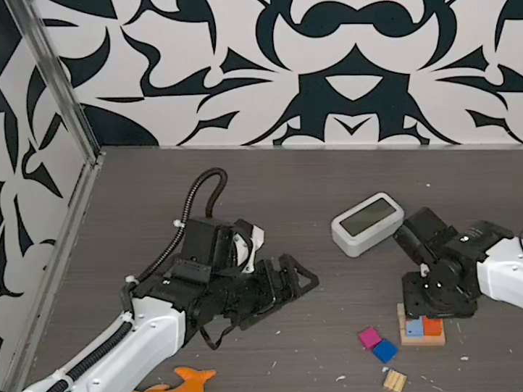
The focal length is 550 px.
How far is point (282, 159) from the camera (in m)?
1.278
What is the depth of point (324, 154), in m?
1.278
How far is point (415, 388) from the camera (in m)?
0.891
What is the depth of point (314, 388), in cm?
89.5
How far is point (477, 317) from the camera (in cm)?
80.4
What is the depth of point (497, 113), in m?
1.218
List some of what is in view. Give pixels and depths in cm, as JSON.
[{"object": "small natural wood cube", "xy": [394, 381], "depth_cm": 88.3}, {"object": "white digital clock", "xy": [370, 222], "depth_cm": 104.7}, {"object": "magenta cube block", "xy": [370, 338], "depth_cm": 93.9}, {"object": "blue cube block", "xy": [385, 351], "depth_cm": 93.1}]
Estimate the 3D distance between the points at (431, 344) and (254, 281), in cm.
34.7
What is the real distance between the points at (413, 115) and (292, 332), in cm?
56.1
